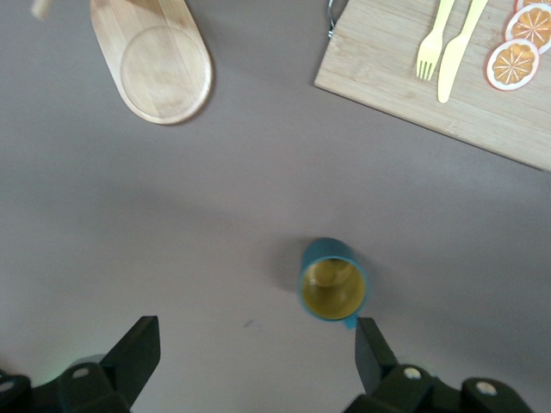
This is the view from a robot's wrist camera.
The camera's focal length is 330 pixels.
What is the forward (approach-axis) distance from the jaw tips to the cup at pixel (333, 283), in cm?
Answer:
about 29.4 cm
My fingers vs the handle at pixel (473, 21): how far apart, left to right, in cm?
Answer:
24.7 cm right
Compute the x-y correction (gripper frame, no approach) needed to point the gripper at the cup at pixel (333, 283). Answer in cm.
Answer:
8.6 cm right, 6.5 cm down
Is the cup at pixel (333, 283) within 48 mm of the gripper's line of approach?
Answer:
nope
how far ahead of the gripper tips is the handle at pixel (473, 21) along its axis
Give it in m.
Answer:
about 0.261 m
